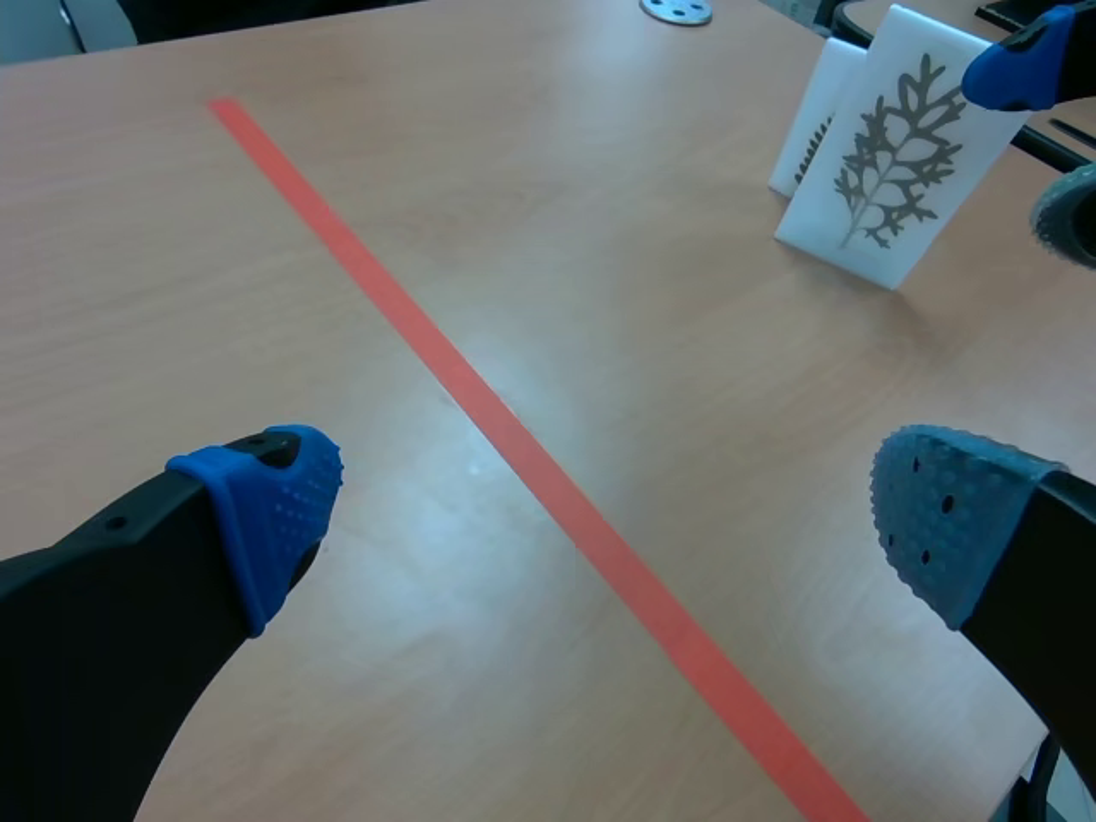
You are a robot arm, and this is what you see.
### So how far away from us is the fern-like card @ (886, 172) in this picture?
Looks like 39.7 centimetres.

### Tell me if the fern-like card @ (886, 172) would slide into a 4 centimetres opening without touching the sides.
no

